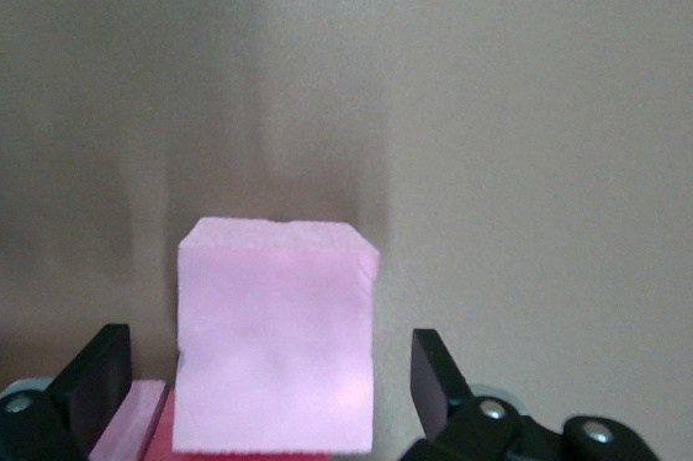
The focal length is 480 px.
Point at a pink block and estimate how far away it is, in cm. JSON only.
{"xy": [274, 353], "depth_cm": 13.4}
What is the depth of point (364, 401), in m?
0.138
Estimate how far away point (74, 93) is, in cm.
18.6
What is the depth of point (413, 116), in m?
0.197
